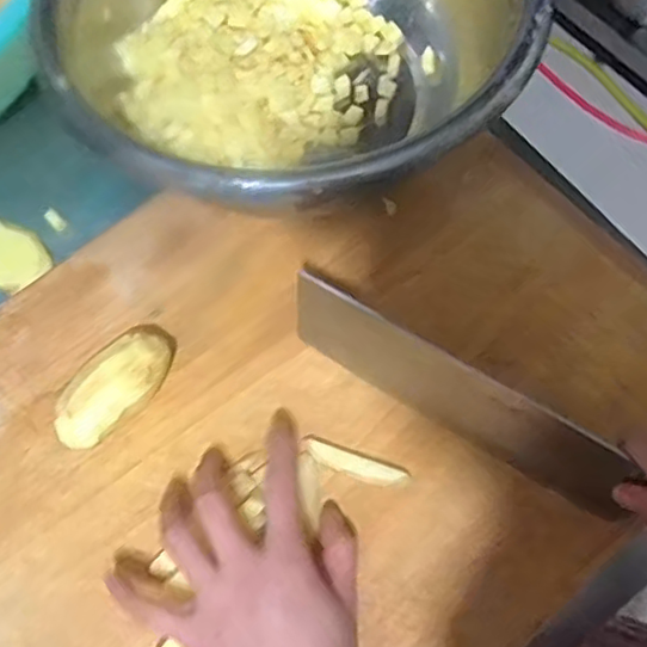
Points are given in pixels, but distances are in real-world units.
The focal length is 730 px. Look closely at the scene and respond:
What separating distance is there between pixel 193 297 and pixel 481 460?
22.2 cm

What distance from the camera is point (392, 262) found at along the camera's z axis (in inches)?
20.07

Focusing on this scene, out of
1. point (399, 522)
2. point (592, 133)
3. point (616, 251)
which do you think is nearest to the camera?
point (399, 522)

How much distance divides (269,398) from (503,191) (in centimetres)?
22.5

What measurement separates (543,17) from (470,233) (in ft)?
0.490

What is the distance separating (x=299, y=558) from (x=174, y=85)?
0.348 meters

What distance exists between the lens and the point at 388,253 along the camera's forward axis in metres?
0.512

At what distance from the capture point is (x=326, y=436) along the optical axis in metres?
0.475

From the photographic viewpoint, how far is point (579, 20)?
143.1cm

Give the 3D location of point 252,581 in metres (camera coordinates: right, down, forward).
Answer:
(-0.038, 0.135, 0.385)

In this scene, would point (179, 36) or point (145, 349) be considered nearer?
point (145, 349)

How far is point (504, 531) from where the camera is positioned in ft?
1.461

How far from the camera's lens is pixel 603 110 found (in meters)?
1.488

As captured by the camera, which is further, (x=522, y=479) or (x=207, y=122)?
(x=207, y=122)

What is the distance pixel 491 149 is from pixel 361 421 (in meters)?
0.227

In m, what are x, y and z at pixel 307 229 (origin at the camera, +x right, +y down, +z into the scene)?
(-0.012, -0.067, 0.516)

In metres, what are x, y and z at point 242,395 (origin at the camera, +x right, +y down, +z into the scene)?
(-0.054, 0.048, 0.482)

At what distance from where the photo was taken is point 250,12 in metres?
0.544

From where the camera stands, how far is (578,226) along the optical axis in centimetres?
51.5

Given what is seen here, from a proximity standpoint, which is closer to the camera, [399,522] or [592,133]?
[399,522]

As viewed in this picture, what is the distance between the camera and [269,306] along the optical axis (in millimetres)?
504

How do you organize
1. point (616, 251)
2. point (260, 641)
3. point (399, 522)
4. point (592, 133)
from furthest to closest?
point (592, 133)
point (616, 251)
point (399, 522)
point (260, 641)

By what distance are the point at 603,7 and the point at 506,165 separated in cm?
107.9
